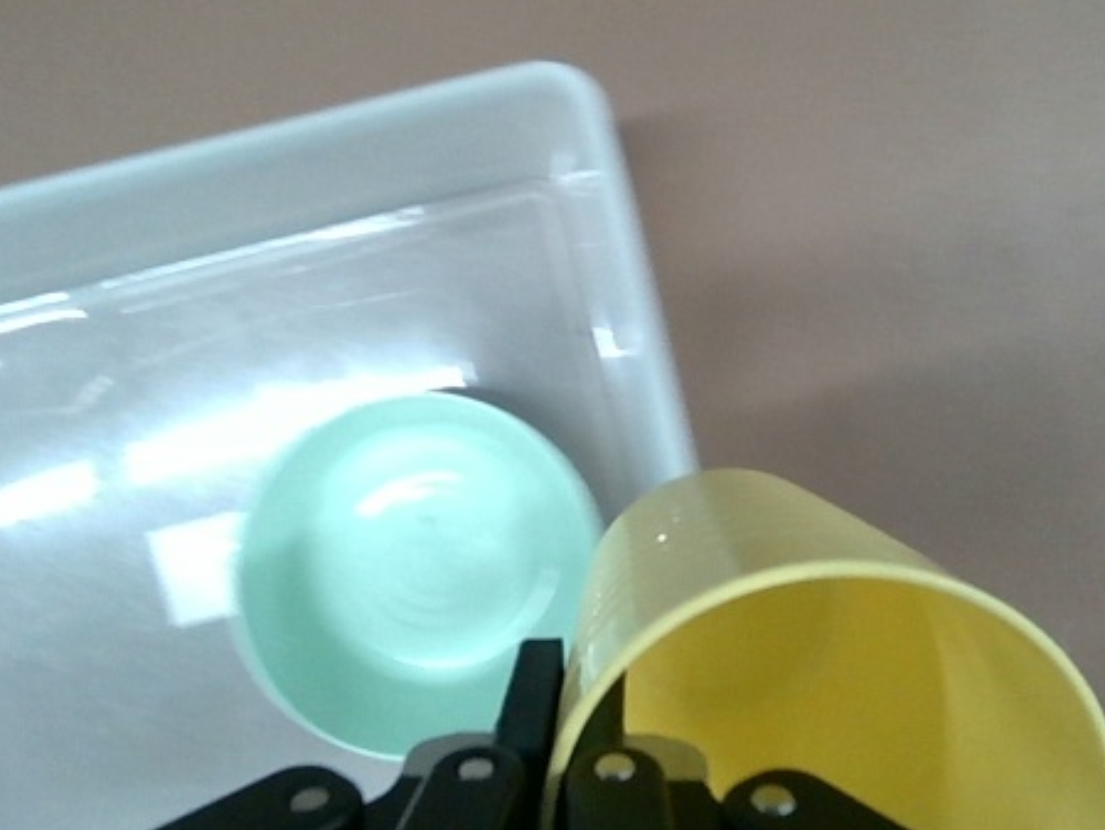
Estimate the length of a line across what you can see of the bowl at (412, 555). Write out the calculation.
True size ≈ 12.5 cm
Edge pixels: (285, 708), (528, 426)
Size in the image = √((528 - 285)² + (708 - 426)²) = 372 px
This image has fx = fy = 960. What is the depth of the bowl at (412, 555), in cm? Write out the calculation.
Depth = focal length × true size / size in the image = 960 × 12.5 / 372 = 32.3 cm
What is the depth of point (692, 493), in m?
0.194
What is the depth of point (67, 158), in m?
0.344
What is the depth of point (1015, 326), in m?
0.369
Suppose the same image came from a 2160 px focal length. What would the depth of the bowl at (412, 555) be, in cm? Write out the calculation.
Depth = focal length × true size / size in the image = 2160 × 12.5 / 372 = 72.6 cm
